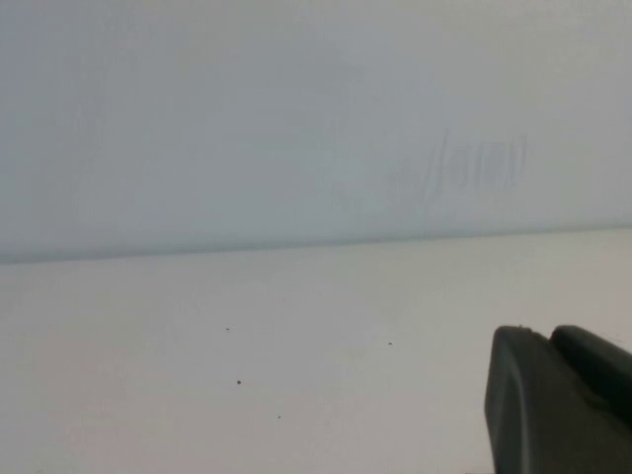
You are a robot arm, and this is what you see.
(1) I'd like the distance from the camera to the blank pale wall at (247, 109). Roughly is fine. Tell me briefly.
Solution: The depth is 61 centimeters.
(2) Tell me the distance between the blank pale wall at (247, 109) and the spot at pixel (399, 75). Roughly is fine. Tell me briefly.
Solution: I'd say 16 centimeters.
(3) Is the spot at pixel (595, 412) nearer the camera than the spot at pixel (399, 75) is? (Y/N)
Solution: Y.
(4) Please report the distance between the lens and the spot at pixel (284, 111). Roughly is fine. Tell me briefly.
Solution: That's 61 centimeters.
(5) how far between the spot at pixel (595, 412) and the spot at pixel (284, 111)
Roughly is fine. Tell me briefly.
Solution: 56 centimeters or so.
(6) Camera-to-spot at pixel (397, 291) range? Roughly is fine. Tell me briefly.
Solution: Roughly 56 centimeters from the viewpoint.
